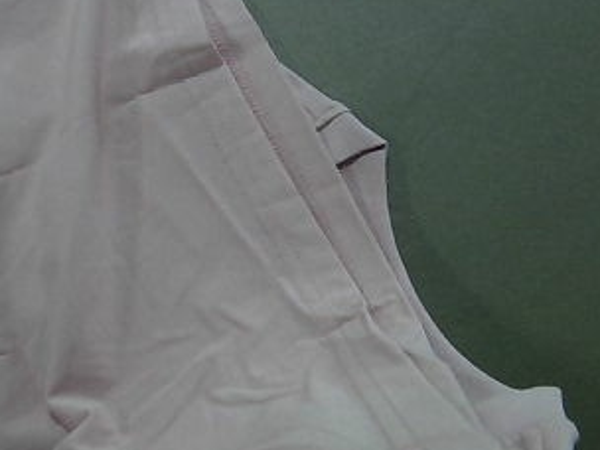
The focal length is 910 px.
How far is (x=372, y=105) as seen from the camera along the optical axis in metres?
0.371

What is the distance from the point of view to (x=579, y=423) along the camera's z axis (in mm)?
337

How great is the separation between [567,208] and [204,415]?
16.0cm

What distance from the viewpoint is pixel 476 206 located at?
1.176ft

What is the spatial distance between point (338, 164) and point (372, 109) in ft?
0.090

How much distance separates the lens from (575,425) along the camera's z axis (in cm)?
33.7

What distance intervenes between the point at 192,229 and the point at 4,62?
11.1 cm

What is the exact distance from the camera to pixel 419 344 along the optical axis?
12.51 inches

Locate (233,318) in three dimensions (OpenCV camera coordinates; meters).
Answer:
(-0.024, 0.034, 0.329)

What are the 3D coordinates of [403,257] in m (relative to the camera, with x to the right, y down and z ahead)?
(0.040, 0.013, 0.353)

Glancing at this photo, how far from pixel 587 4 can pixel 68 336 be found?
24.4 cm

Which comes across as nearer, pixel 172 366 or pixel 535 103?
pixel 172 366

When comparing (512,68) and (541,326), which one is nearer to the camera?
(541,326)

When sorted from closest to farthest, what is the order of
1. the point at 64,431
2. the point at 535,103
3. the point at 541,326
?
1. the point at 64,431
2. the point at 541,326
3. the point at 535,103

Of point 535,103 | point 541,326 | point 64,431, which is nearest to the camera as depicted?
point 64,431

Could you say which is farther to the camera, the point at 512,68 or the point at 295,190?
the point at 512,68

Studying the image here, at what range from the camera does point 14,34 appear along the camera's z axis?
37.7 cm

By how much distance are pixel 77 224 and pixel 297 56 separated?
0.369ft

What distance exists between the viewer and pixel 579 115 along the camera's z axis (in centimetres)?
36.8

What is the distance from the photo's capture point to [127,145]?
357mm

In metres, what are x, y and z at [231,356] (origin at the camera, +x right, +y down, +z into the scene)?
(-0.024, 0.047, 0.323)

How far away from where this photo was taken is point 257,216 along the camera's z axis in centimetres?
34.5

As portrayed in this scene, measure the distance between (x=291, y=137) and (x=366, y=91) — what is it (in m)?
0.038
